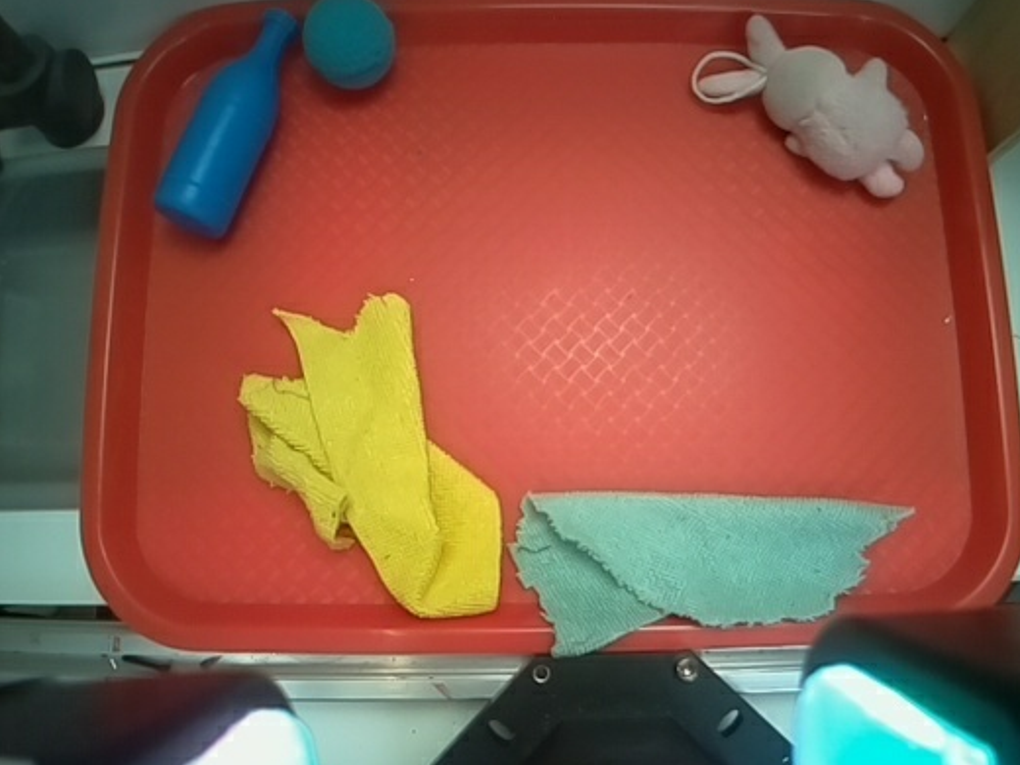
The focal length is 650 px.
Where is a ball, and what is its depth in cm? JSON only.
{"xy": [350, 42], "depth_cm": 29.6}
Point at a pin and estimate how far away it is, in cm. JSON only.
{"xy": [224, 130], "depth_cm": 29.4}
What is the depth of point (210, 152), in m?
0.29
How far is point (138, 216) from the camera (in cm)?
30.8
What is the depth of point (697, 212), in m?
0.32
